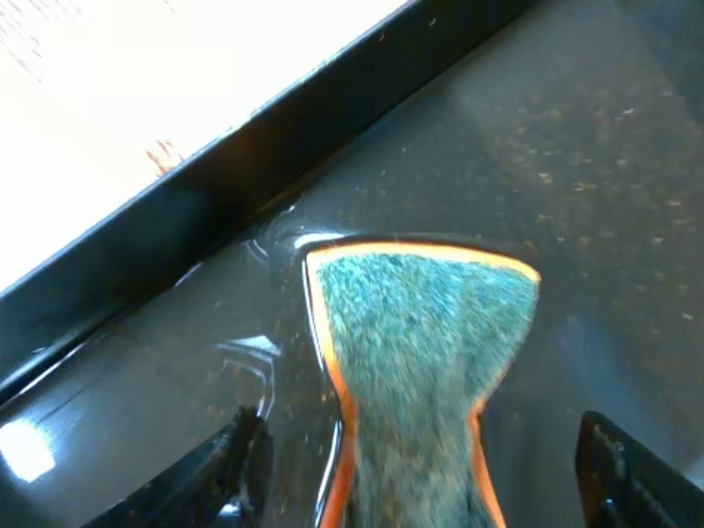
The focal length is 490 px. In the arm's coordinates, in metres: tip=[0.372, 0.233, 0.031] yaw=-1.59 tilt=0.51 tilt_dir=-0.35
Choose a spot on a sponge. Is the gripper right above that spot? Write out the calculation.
Sponge: at (420, 305)
Going straight down, the gripper lands at: (413, 431)
Offset right in the image ~ 0.001 m
Offset up in the image ~ 0.026 m
Image right, in the arm's axes = (cos(yaw), sin(yaw)) = (cos(-1.59), sin(-1.59)) = (-0.019, -1.000)
Image up, in the arm's axes = (-sin(yaw), cos(yaw)) = (1.000, -0.019)
Move = offset right * image right + offset up * image up = 0.001 * (-0.019, -1.000) + 0.026 * (1.000, -0.019) = (0.026, -0.001) m
Goal = tip + move = (0.372, 0.233) + (0.026, -0.001) = (0.398, 0.232) m
Distance to move = sqrt(0.026**2 + (-0.001)**2) = 0.026 m
Lined up (within 0.02 m)? 0.026 >= 0.02, so no
